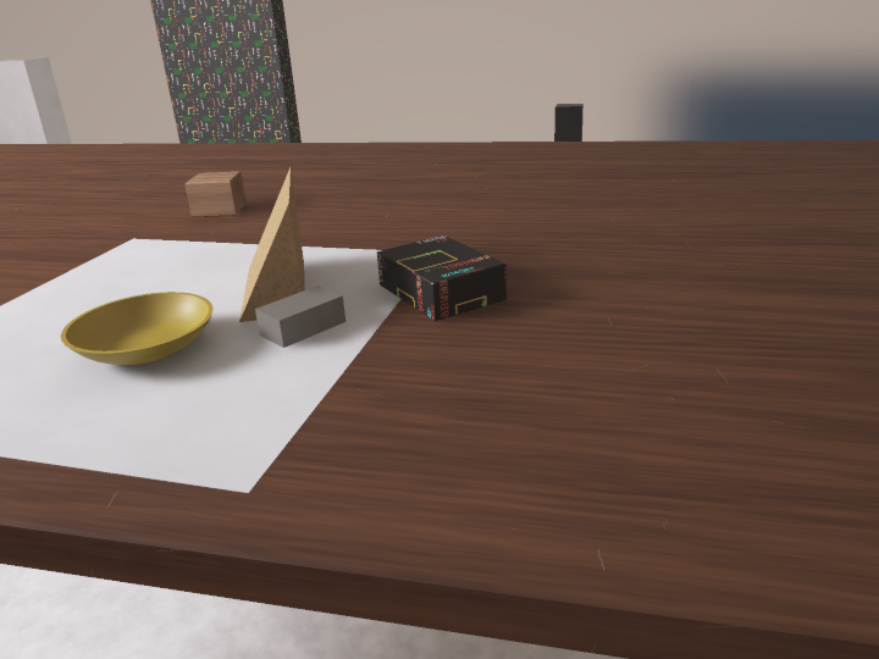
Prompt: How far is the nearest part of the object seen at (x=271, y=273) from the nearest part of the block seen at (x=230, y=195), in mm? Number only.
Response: 177

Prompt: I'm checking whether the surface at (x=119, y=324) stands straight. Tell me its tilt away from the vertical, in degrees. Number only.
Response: 51

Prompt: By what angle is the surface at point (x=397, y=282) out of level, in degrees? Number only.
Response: 90

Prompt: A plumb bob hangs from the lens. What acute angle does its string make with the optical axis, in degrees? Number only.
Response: 64

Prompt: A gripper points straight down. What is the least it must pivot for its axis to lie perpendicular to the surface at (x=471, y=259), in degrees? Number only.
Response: 0

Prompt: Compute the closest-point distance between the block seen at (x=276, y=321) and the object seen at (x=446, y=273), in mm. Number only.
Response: 51

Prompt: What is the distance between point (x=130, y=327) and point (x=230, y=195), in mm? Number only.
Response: 295

